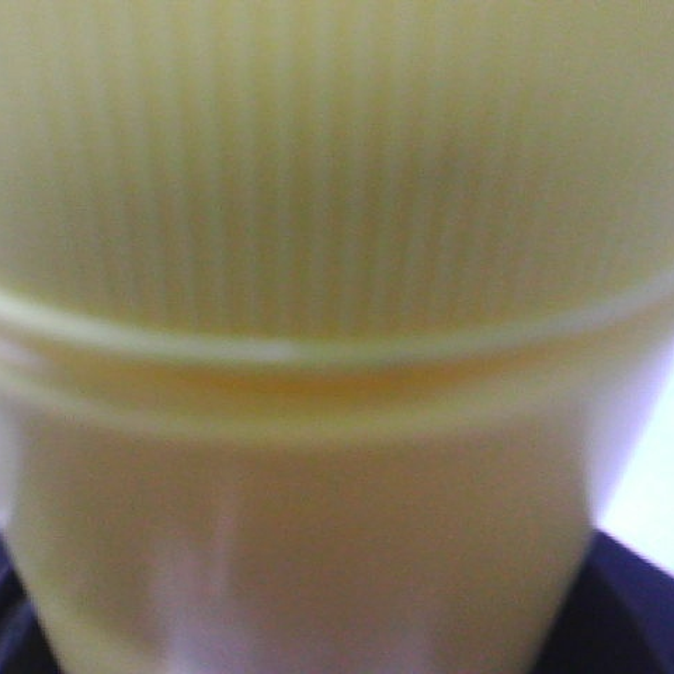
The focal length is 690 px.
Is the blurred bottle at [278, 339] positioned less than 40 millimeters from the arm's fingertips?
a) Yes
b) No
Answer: a
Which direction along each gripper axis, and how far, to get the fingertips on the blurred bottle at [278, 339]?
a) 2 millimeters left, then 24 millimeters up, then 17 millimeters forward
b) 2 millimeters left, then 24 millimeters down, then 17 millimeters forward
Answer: a
